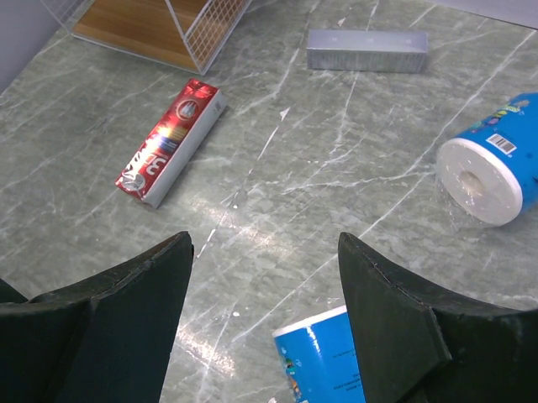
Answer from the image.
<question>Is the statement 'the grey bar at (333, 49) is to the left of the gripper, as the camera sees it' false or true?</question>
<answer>false</answer>
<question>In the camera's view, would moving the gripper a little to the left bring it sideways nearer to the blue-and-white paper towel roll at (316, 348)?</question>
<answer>no</answer>
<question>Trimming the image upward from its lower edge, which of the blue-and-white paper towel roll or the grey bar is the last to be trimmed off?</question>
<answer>the grey bar</answer>
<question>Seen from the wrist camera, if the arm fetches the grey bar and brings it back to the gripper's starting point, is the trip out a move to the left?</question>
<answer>no</answer>
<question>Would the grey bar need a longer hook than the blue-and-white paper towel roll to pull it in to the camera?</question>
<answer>yes</answer>
